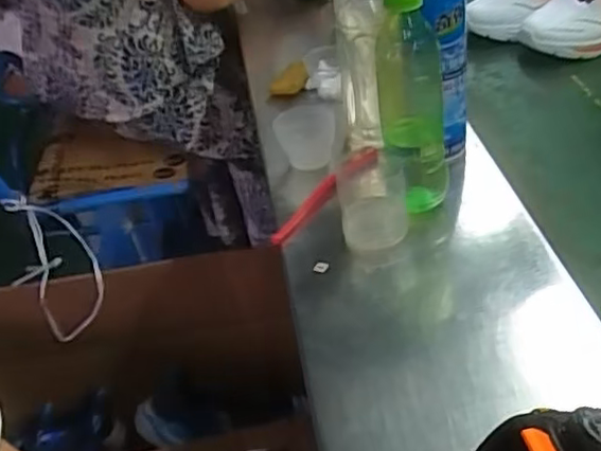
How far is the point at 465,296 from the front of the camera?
1.845 ft

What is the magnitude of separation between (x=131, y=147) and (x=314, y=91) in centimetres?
42.9

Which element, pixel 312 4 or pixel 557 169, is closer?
pixel 557 169

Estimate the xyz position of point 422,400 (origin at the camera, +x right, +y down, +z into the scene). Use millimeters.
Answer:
(89, 128, 484)

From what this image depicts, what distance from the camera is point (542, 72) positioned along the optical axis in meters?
0.896

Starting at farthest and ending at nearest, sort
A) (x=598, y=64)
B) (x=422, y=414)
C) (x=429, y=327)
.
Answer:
(x=598, y=64)
(x=429, y=327)
(x=422, y=414)

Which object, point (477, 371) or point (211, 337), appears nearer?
point (477, 371)

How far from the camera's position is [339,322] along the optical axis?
0.578 meters

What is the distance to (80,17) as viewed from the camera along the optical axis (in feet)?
3.528

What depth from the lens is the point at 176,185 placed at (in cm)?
108.8

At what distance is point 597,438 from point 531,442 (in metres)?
0.037

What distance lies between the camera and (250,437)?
78.5cm

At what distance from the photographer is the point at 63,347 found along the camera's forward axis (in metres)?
1.161

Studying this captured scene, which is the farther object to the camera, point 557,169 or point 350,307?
point 557,169

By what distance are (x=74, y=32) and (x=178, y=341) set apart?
496 millimetres

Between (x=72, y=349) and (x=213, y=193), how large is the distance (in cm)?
45.7

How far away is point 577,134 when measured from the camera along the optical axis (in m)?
0.745

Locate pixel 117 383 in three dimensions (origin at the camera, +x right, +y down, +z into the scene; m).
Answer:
(-0.305, 0.272, 1.216)

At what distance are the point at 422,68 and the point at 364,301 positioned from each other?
8.03 inches

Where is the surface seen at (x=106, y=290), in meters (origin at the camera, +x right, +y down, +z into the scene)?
(-0.283, 0.100, 1.079)

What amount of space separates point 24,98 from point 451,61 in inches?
48.83

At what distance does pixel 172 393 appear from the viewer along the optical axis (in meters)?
1.236

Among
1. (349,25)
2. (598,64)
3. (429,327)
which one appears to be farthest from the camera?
(598,64)
